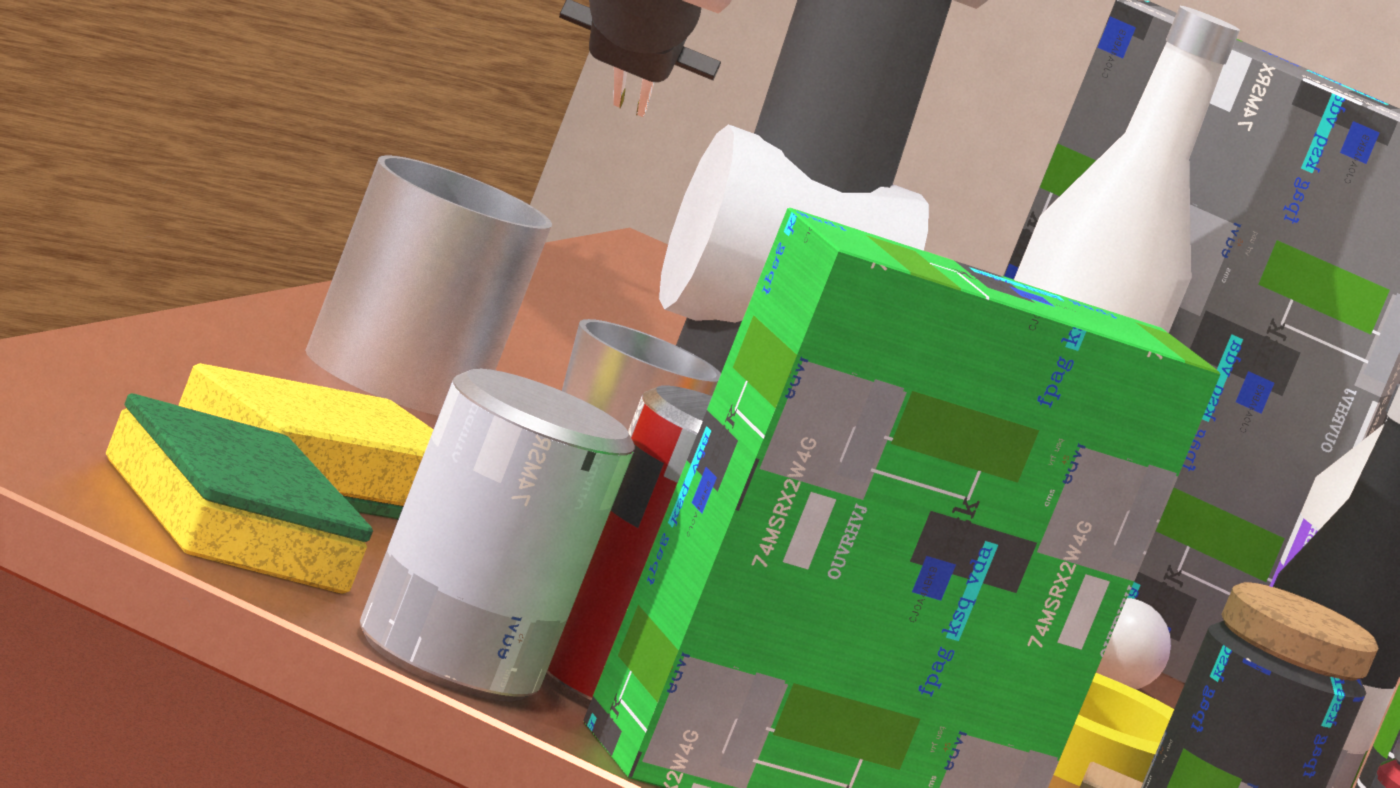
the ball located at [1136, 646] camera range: 238 centimetres
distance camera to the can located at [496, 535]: 195 centimetres
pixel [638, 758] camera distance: 194 centimetres
